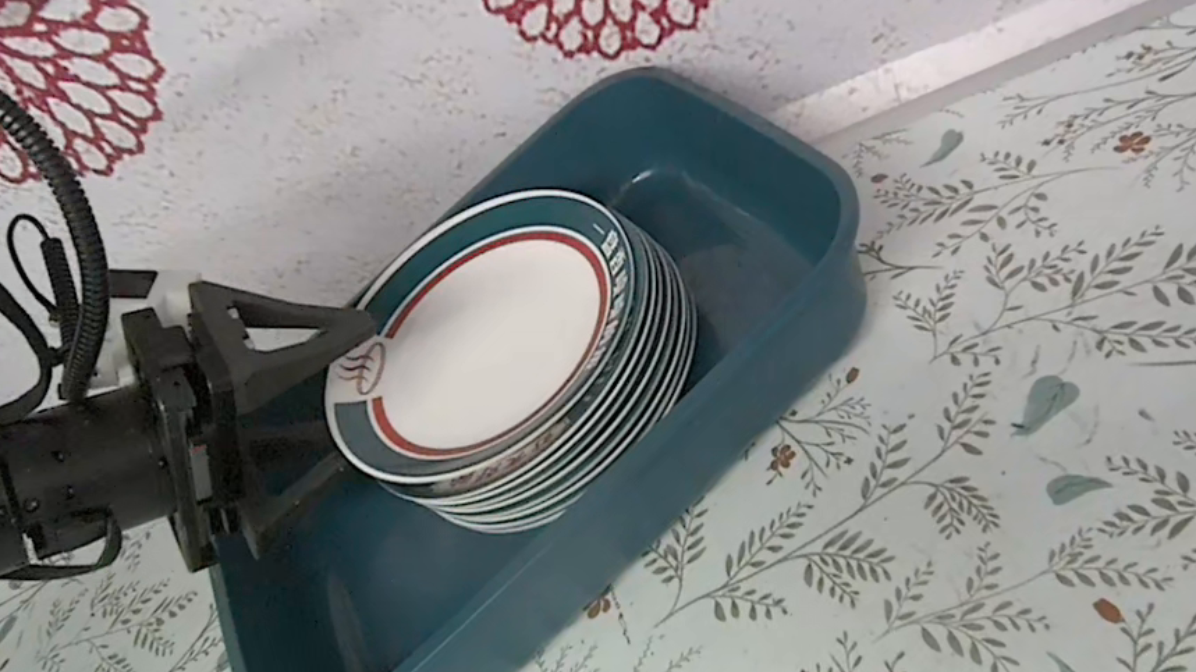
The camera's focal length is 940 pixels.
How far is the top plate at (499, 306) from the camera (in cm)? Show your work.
Actual size ≈ 18.5 cm
Opposite edges: (331, 432), (623, 234)
Apparent size = √((623 − 331)² + (432 − 234)²) = 353 px
Depth = focal length × actual size / apparent size = 940 × 18.5 / 353 = 49.3 cm
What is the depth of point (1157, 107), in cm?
45.9
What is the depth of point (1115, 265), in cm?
41.6
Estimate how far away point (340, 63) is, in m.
0.570
